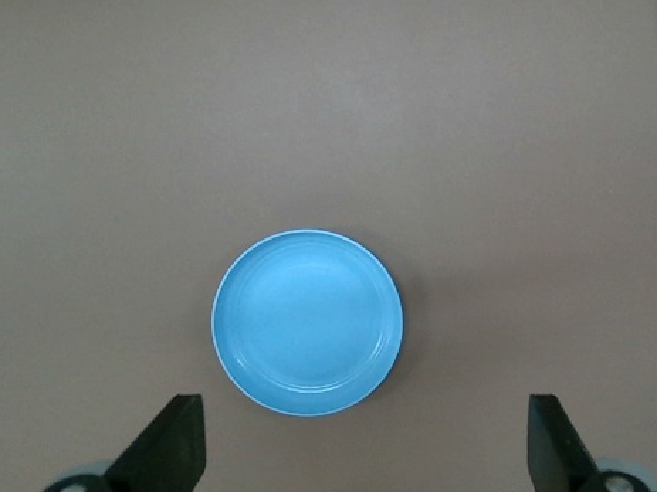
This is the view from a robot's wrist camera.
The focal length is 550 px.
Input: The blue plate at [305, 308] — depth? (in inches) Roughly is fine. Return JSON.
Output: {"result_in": 23}
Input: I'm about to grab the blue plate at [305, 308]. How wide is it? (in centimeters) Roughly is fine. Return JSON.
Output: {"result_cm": 20}
